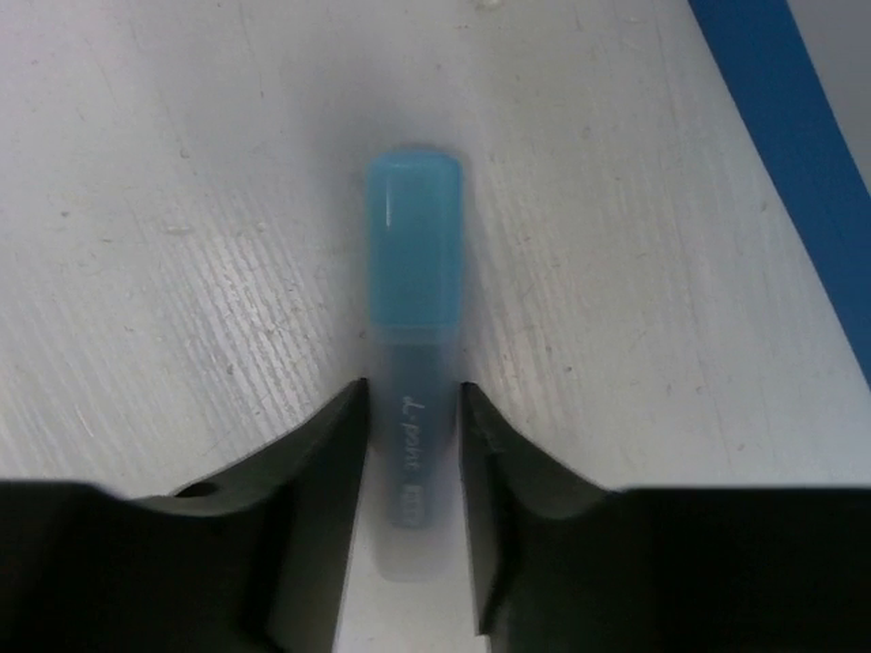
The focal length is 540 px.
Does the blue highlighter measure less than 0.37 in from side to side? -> no
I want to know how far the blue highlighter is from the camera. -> 4.9 in
